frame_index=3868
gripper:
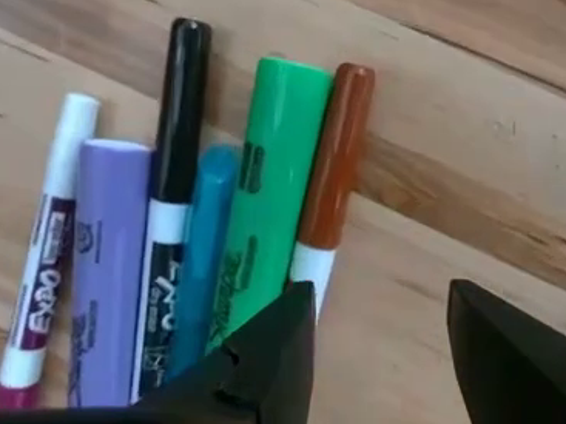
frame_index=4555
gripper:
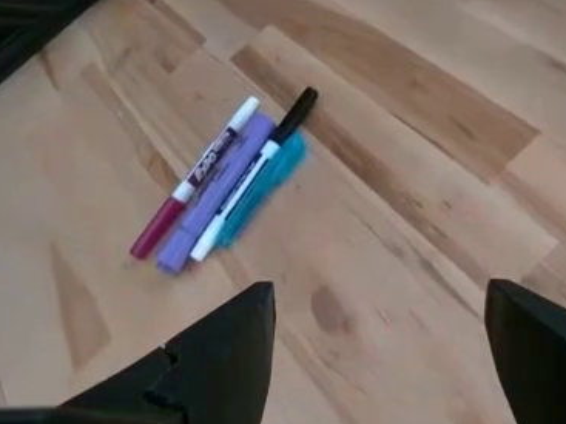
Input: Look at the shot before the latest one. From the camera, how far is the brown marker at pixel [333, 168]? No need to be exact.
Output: 125mm
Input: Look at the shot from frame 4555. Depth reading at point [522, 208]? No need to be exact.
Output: 246mm
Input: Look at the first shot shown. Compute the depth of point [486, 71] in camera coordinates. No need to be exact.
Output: 120mm
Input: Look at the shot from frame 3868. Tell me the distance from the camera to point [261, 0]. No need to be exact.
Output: 130mm
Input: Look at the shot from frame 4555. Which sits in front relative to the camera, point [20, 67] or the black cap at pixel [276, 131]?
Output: the black cap at pixel [276, 131]
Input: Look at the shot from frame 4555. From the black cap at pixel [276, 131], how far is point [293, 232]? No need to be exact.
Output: 71mm
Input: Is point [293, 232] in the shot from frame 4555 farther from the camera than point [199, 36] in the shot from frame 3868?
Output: yes
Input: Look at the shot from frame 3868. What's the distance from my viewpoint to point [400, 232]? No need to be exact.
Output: 133mm
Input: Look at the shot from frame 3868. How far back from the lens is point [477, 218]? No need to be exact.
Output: 128mm
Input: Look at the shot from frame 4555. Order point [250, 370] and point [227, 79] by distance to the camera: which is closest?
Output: point [250, 370]
